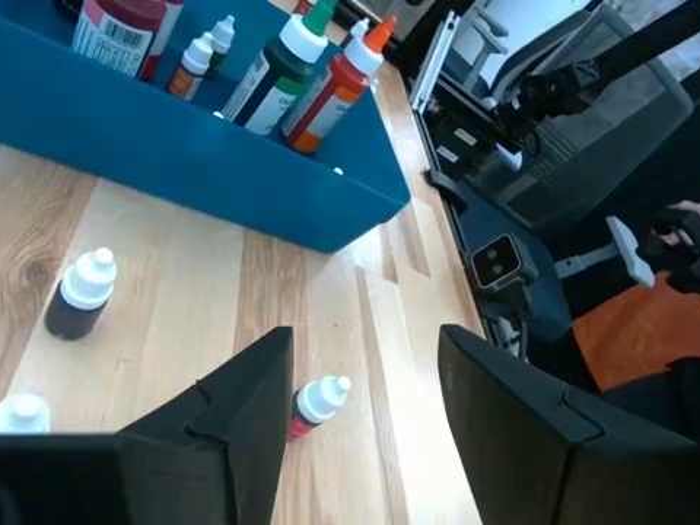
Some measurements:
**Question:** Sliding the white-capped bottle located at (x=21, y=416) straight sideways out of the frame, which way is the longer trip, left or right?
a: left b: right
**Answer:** b: right

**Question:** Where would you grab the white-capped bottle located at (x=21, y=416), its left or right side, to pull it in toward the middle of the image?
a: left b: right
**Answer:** b: right

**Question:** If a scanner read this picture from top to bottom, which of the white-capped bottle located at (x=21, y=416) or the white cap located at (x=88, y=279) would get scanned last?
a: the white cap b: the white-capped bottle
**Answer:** b: the white-capped bottle

